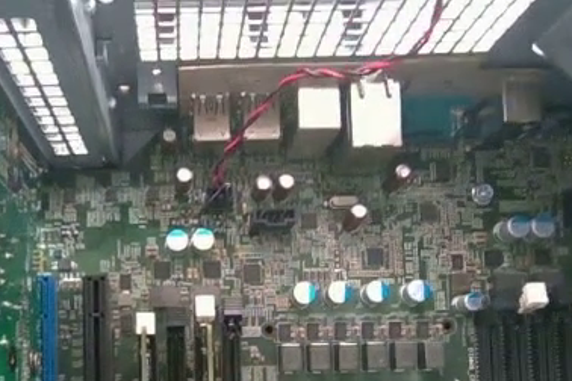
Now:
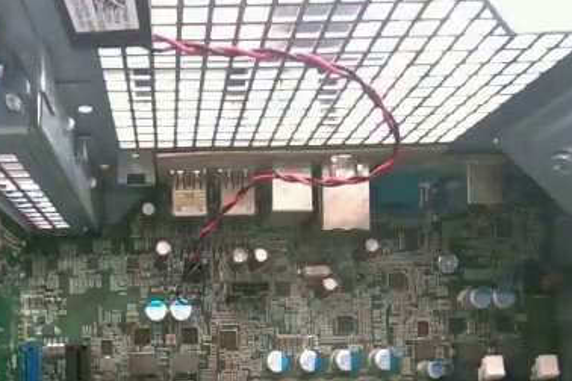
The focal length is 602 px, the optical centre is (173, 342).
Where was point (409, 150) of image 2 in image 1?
[442, 62]
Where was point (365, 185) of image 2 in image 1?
[396, 99]
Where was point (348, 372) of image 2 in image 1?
[380, 305]
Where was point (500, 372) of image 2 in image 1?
[542, 300]
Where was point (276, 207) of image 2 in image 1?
[302, 125]
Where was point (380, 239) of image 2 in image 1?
[411, 167]
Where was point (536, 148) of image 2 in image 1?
out of view
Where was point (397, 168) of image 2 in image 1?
[428, 91]
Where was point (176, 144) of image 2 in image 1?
[199, 56]
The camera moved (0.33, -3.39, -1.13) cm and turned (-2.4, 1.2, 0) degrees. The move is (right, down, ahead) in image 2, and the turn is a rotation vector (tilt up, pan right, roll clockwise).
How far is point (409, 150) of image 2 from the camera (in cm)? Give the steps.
Match in image 1: (442, 62)
Lens distortion: small
Without the rotation = (442, 62) rotated by (2.4, -1.2, 0) degrees = (432, 33)
Shift in y = 33 − 150 = -117 px
Pixels from centre = 33 − 342 = -309 px
Depth = (focal length × move down − pixels from centre × move ahead) ÷ shift = (602 × (-3.39) − (-309) × (-1.13)) ÷ (-117) = (-2040.78 − 349.17) ÷ (-117) = -2389.95 ÷ (-117) = 20.4 cm
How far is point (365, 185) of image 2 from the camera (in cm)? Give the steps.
Match in image 1: (396, 99)
Lens distortion: small
Without the rotation = (396, 99) rotated by (2.4, -1.2, 0) degrees = (386, 71)
Shift in y = 71 − 185 = -114 px
Pixels from centre = 71 − 342 = -271 px
Depth = (focal length × move down − pixels from centre × move ahead) ÷ shift = (602 × (-3.39) − (-271) × (-1.13)) ÷ (-114) = (-2040.78 − 306.23) ÷ (-114) = -2347.01 ÷ (-114) = 20.6 cm
